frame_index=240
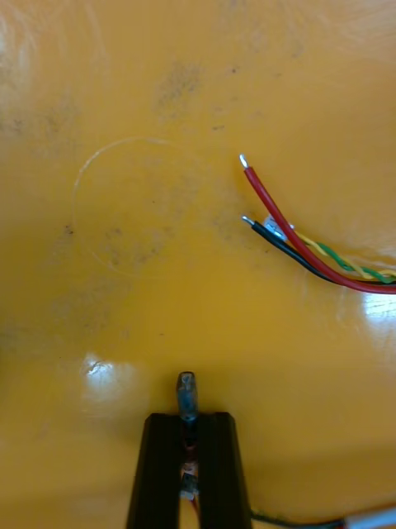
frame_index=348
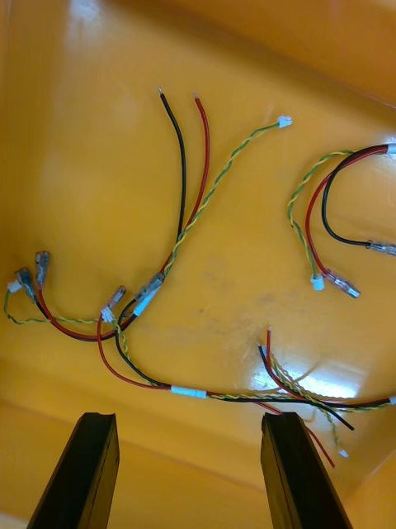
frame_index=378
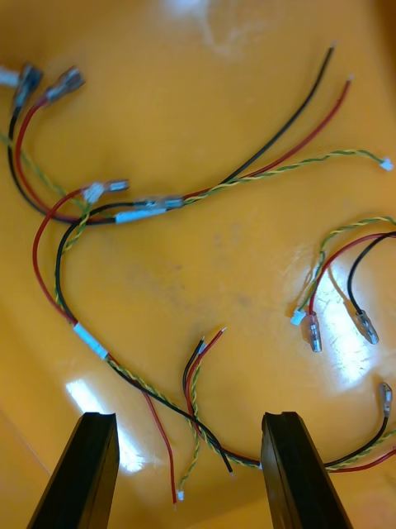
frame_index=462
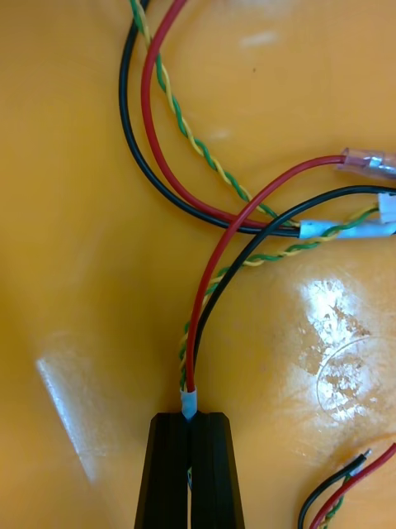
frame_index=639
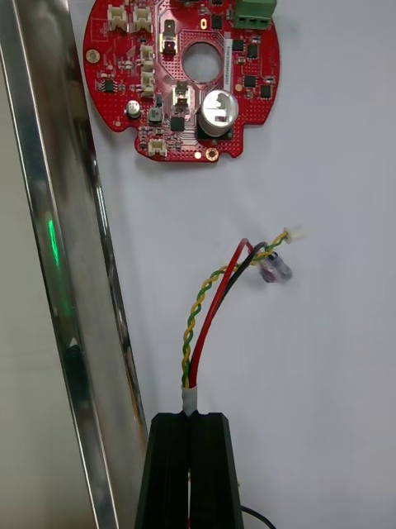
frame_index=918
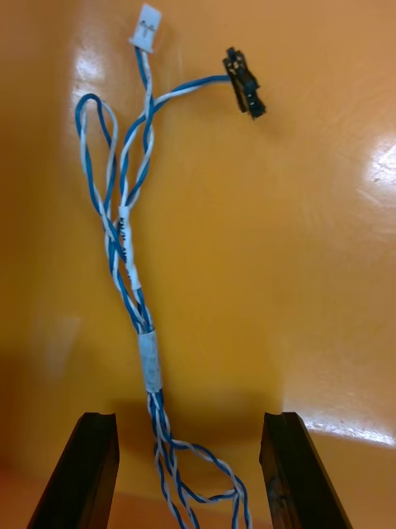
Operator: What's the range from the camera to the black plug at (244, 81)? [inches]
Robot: 3
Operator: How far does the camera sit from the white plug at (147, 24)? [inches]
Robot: 3
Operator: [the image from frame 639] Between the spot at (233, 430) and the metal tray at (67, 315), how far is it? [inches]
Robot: 4
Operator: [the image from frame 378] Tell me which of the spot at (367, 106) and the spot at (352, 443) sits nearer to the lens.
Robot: spot at (367, 106)
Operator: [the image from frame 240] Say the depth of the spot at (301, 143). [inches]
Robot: 3
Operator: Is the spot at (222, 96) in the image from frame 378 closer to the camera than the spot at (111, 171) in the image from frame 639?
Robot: Yes
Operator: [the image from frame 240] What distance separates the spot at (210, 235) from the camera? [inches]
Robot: 3
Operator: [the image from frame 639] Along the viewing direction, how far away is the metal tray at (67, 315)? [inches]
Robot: 6
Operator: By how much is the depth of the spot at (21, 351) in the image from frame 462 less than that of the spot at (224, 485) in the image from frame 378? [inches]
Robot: 5
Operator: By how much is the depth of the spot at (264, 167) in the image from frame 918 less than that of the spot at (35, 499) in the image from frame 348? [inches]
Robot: 4
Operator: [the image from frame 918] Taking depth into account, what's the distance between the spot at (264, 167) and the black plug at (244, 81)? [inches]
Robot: 1
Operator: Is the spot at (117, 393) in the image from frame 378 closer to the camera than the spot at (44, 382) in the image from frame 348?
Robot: Yes
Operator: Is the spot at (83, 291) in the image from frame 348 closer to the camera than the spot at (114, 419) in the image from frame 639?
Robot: No
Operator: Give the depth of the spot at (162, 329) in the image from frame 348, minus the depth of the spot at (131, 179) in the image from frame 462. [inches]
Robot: 5
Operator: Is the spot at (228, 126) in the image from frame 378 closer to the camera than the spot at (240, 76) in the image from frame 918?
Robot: No
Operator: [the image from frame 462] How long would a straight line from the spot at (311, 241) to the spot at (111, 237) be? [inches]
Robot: 2
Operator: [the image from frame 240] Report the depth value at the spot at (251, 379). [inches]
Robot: 4
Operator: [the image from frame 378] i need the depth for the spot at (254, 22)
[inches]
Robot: 5
